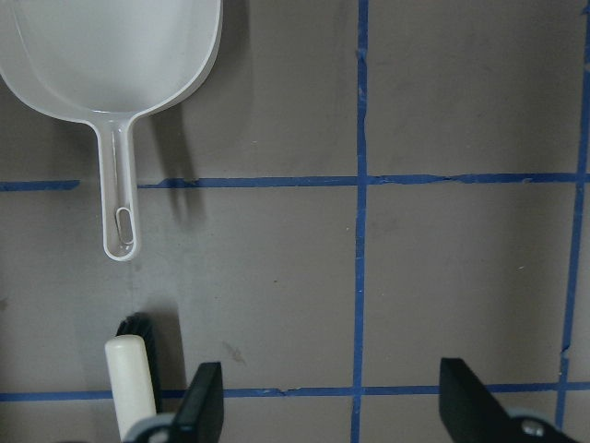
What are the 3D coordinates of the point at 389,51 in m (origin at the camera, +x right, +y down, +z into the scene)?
(0.094, -0.174, 0.437)

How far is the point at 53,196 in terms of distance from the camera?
45.5 centimetres

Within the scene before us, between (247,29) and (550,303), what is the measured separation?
0.44 meters

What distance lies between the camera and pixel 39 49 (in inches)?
16.83

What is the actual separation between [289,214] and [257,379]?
0.622 ft

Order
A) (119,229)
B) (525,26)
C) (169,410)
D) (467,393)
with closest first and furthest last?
(467,393)
(119,229)
(525,26)
(169,410)

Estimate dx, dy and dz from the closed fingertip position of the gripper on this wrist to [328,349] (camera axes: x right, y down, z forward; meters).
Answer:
(0.024, 0.085, 0.317)

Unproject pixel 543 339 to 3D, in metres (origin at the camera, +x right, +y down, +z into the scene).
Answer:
(0.276, 0.132, 0.479)

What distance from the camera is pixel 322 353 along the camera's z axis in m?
0.48

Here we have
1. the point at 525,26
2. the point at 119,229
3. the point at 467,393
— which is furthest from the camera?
the point at 525,26

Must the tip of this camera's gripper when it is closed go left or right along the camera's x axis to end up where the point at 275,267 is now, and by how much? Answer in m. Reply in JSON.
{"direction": "left", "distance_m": 0.035}

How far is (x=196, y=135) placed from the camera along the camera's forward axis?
17.64 inches

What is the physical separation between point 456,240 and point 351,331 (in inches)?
5.97

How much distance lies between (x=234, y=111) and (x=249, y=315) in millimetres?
219

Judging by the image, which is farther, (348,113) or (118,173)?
(348,113)

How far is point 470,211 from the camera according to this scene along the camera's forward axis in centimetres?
45.9

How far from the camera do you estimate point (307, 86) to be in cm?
44.2

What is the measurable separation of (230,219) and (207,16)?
206mm

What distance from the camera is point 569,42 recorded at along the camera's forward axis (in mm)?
438

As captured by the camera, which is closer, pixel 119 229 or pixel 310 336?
pixel 119 229

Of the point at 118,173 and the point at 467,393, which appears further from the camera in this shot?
the point at 118,173

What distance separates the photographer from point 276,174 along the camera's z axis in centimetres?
45.3

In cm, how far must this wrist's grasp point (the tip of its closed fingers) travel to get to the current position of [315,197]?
30.8

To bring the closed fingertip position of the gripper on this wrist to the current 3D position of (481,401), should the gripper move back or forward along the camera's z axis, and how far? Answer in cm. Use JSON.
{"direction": "back", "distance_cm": 4.2}

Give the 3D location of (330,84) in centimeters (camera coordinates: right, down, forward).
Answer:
(3.5, -14.1, 44.2)

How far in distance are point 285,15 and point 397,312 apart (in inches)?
13.18

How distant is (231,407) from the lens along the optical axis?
485mm
